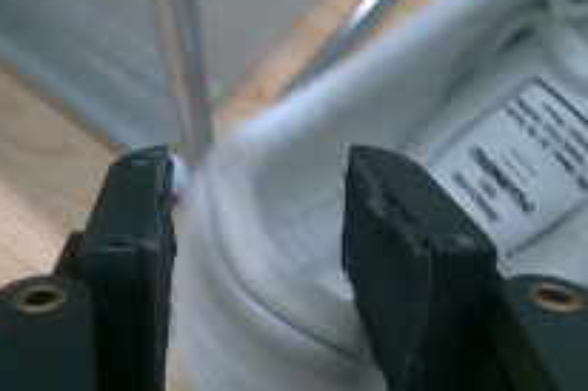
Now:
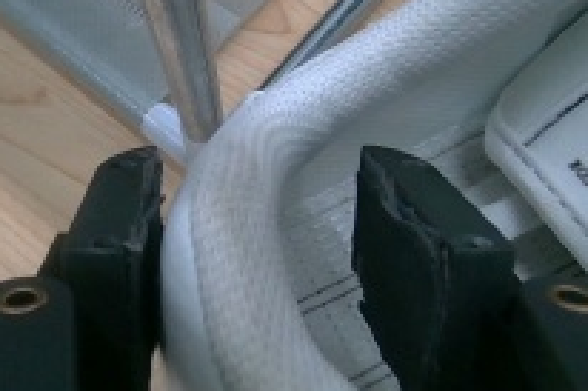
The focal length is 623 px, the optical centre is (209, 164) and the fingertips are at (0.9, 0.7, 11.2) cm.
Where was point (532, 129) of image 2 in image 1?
[427, 153]
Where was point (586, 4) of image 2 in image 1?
[465, 71]
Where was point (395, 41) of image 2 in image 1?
[326, 91]
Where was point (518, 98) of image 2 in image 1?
[422, 133]
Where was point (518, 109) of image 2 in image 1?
[420, 140]
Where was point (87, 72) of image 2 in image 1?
[106, 128]
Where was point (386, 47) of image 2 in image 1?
[321, 95]
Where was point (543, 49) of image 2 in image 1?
[439, 102]
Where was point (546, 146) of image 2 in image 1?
[437, 164]
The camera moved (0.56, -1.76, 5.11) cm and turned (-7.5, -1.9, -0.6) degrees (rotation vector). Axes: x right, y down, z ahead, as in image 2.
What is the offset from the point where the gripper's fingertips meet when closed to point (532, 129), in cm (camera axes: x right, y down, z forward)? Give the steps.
In image 1: (427, 153)
Lens distortion: small
Corrected for the turn = (427, 153) rotated by (7.5, 1.9, 0.6) degrees = (454, 73)
Parallax in x = 454 - 532 = -78 px
Pixels from centre = 454 - 209 = 245 px
Depth = (focal length · move right - pixels from centre · move ahead) / parallax = (623 · 0.56 - 245 · 5.11) / (-78) = (348.88 - 1251.95) / (-78) = -903.07 / (-78) = 11.6 cm
Right of the camera = (x - centre x) · depth / focal length = (532 - 209) · 11.6 / 623 = 6.0 cm
Down from the camera = (y - centre y) · depth / focal length = (129 - 164) · 11.6 / 623 = -0.7 cm
From the fingertips = (right, down, depth) - fingertips = (6.0, -0.7, 11.6) - (0.9, 0.7, 11.2) = (5.1, -1.4, 0.4) cm
Is that point where the fingertips would close? no
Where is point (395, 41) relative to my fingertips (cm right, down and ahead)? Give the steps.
In image 1: (326, 91)
Lens distortion: small
Corrected for the turn = (326, 91) rotated by (7.5, 1.9, 0.6) degrees = (352, 7)
Parallax in x = 352 - 395 = -43 px
Pixels from centre = 352 - 209 = 143 px
Depth = (focal length · move right - pixels from centre · move ahead) / parallax = (623 · 0.56 - 143 · 5.11) / (-43) = (348.88 - 730.73) / (-43) = -381.85 / (-43) = 8.9 cm
Right of the camera = (x - centre x) · depth / focal length = (395 - 209) · 8.9 / 623 = 2.7 cm
Down from the camera = (y - centre y) · depth / focal length = (41 - 164) · 8.9 / 623 = -1.8 cm
From the fingertips = (right, down, depth) - fingertips = (2.7, -1.8, 8.9) - (0.9, 0.7, 11.2) = (1.8, -2.5, -2.3) cm
Is that point where the fingertips would close? no
